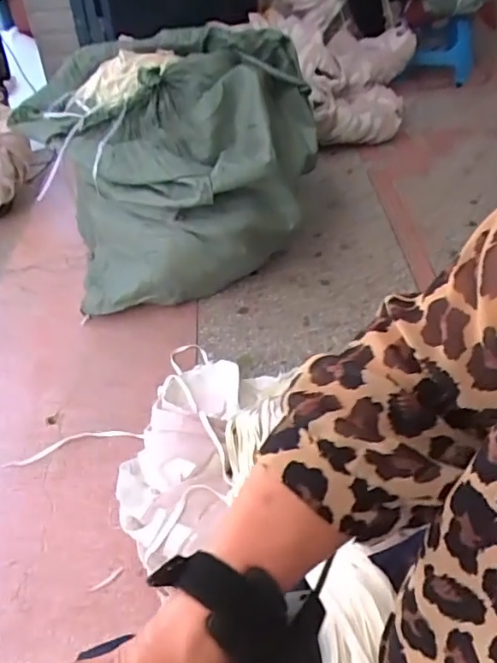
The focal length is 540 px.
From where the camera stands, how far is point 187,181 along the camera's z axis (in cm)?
106.0

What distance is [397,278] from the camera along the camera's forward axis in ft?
4.746

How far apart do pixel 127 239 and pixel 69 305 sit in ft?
0.740

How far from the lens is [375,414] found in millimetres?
268

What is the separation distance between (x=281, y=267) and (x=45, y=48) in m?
1.230

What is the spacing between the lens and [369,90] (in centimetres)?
196.7

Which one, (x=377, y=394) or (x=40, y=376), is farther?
(x=40, y=376)

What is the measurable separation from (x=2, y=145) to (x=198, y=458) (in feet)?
3.631

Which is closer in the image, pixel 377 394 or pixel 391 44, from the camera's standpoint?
pixel 377 394

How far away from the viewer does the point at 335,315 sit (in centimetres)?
129.3

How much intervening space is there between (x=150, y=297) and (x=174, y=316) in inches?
2.96

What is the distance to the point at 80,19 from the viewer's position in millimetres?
1626

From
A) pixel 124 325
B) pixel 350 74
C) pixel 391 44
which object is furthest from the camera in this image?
pixel 391 44

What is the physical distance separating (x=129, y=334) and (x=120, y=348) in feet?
0.138

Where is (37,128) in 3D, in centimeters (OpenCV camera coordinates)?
(-46.2, -44.3, 118.3)

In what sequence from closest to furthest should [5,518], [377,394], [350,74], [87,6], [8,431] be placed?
[377,394], [5,518], [8,431], [87,6], [350,74]

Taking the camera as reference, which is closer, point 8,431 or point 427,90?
point 8,431

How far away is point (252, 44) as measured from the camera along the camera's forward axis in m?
1.328

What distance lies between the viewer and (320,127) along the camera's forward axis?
1.781 m

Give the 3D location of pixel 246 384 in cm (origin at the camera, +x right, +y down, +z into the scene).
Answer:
(-0.3, 10.8, 110.3)

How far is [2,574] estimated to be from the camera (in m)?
0.855

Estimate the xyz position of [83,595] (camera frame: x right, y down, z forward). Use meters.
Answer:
(-0.253, 0.406, 0.832)

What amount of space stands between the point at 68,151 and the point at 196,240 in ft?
1.091
